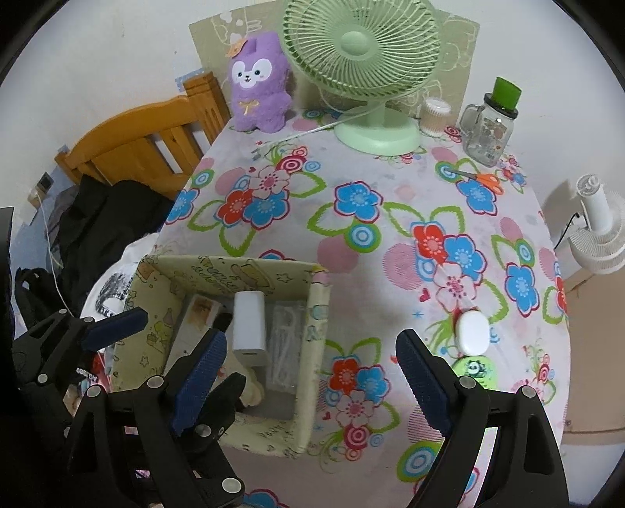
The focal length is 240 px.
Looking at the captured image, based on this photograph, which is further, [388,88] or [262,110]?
[262,110]

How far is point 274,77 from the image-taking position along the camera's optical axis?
352 mm

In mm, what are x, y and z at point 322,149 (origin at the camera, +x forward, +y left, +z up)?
(404, -21, 215)

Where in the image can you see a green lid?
(506, 93)

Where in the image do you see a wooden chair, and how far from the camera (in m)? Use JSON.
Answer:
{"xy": [148, 144], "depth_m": 0.567}

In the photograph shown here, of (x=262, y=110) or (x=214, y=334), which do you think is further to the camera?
(x=262, y=110)

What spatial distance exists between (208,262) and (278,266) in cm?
6.7

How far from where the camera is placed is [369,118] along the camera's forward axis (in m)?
0.383

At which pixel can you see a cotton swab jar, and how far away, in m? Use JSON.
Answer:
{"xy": [434, 117], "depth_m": 0.367}

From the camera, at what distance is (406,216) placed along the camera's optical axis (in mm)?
322

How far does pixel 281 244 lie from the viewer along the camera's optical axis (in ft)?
1.052

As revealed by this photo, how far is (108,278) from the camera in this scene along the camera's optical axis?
1.580 ft

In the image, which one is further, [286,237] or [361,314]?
[286,237]

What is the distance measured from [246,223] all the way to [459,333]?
0.322 metres

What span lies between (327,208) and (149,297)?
10.37 inches

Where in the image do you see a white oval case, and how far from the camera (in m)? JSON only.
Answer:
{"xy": [473, 332], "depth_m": 0.226}

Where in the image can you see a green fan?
[363, 58]

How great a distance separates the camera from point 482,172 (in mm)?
355

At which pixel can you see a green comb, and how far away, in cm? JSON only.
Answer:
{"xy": [474, 371], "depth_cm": 21.4}

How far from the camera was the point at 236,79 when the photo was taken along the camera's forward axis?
1.173ft

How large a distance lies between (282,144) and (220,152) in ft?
0.440

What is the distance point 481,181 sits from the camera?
342mm

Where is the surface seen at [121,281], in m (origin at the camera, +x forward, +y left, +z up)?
(0.462, 0.469, -0.035)
